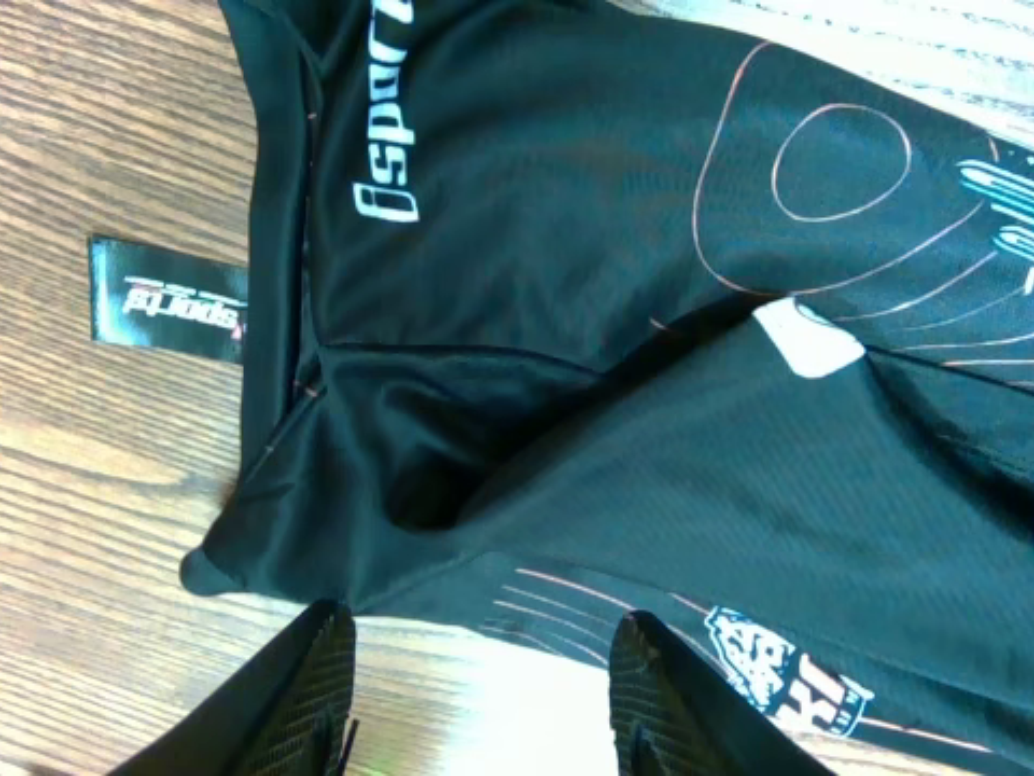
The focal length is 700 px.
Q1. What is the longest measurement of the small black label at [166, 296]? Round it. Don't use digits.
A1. four centimetres

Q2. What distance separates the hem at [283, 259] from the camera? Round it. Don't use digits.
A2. eighteen centimetres

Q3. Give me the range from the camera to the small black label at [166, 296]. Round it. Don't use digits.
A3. nineteen centimetres

